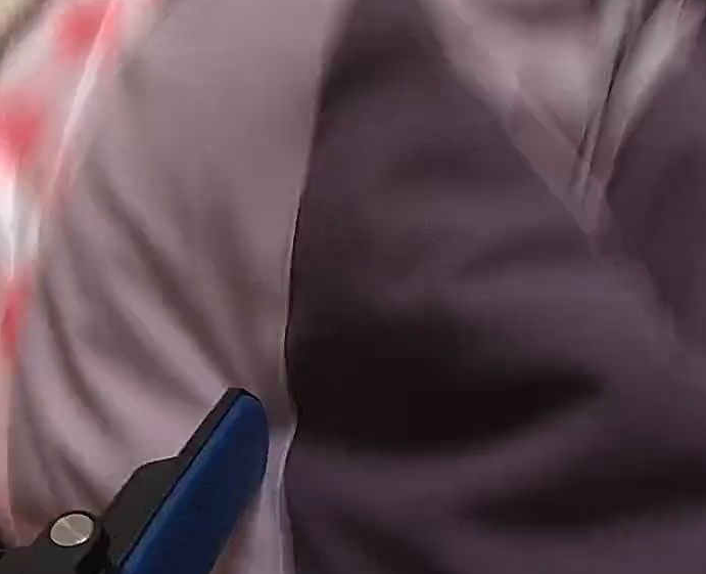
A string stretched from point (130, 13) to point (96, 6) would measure 3 cm.
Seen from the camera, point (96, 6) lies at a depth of 41 cm.
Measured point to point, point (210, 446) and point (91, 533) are 3 cm apart.
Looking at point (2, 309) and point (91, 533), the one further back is point (2, 309).
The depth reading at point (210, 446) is 10 cm.
